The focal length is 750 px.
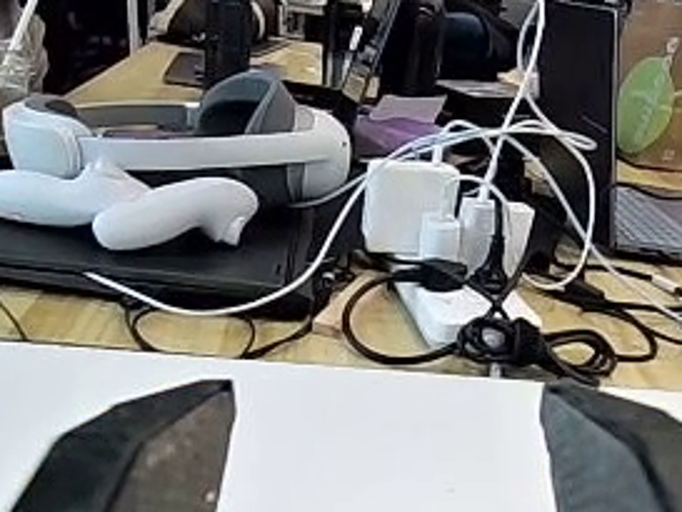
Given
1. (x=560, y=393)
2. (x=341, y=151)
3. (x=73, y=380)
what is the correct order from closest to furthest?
1. (x=560, y=393)
2. (x=73, y=380)
3. (x=341, y=151)

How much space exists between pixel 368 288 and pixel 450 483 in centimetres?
25.5

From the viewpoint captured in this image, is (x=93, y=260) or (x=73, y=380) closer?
(x=73, y=380)

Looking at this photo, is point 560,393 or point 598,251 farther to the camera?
point 598,251

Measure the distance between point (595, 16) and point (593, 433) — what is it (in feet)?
2.813

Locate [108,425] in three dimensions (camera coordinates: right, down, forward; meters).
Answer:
(-0.024, 0.017, 0.077)

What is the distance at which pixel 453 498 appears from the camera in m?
0.385

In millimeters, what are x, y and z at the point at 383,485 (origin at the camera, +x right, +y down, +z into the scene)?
(22, 122, 389)

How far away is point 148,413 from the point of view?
81 millimetres

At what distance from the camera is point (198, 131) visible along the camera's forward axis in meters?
0.797

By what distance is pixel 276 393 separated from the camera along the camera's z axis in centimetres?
46.6

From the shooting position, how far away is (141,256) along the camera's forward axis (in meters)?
0.595

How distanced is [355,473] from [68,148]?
368mm

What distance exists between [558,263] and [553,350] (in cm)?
22.0

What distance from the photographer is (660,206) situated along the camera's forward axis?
3.375ft

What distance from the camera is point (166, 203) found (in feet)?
1.962

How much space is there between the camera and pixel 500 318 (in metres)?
0.552

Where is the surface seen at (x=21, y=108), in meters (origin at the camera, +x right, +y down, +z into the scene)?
(-0.255, -0.113, 0.656)

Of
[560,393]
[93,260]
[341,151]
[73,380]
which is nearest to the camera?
[560,393]

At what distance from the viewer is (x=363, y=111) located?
106.3 cm

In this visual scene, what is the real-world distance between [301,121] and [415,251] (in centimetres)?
17.5

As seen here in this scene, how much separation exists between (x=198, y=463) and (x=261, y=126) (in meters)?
0.623

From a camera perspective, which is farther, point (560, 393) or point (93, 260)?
point (93, 260)
